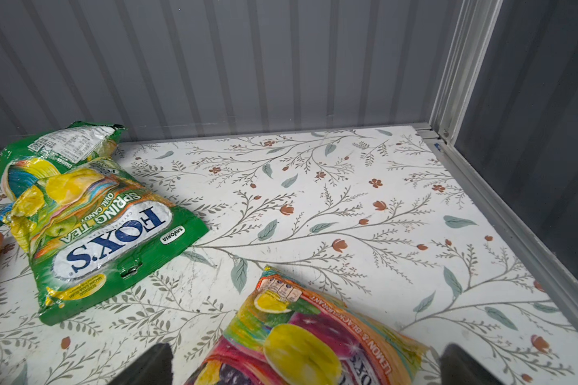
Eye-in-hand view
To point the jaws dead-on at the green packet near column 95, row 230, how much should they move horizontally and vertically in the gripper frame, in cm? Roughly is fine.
left: 19; down: 4
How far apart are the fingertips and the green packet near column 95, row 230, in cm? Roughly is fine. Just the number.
24
